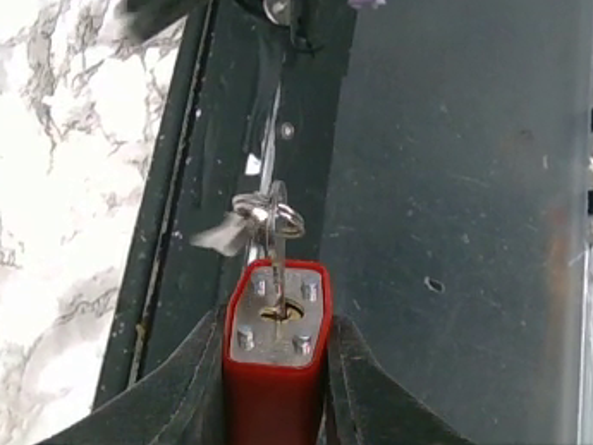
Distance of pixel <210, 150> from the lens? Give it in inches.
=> 18.9
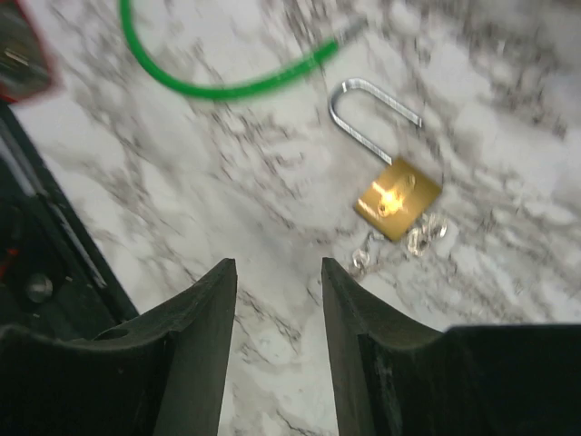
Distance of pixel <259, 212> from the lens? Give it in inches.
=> 12.8
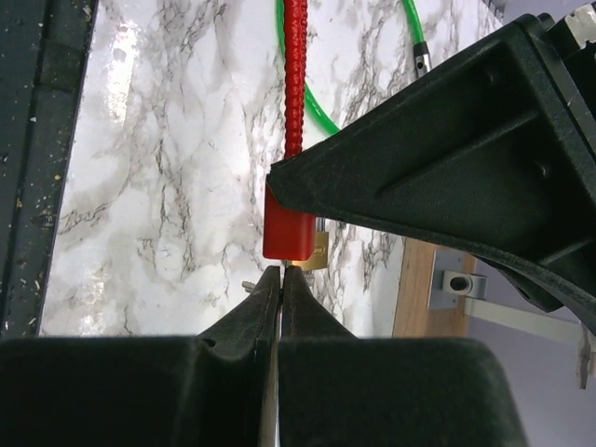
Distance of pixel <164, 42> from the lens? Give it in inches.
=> 12.7
